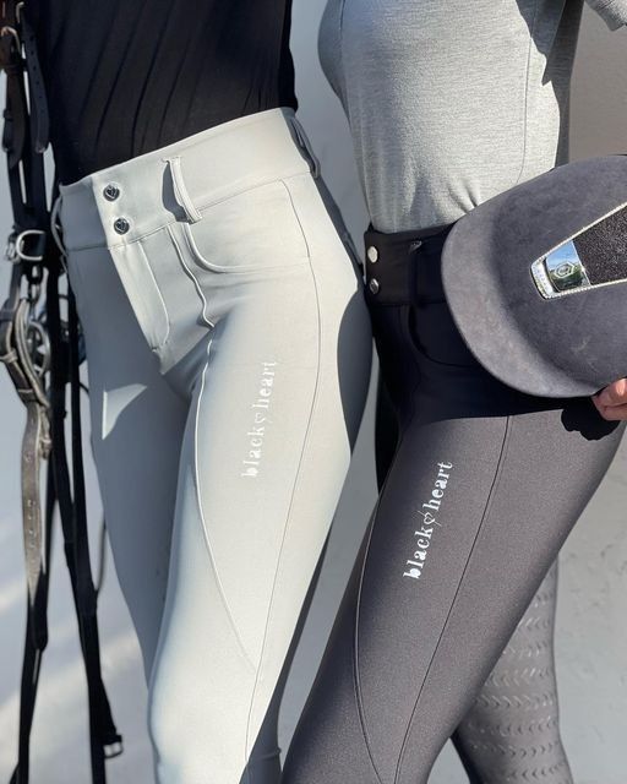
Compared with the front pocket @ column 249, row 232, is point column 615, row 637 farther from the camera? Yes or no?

Yes

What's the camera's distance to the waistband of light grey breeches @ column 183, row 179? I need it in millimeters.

Approximately 1732 millimeters

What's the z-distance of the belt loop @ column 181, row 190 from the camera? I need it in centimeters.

Approximately 172.5 centimeters

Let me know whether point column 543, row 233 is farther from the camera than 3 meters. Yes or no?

No

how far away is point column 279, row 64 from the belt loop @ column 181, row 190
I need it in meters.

Approximately 0.195 meters

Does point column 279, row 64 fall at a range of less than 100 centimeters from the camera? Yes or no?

No

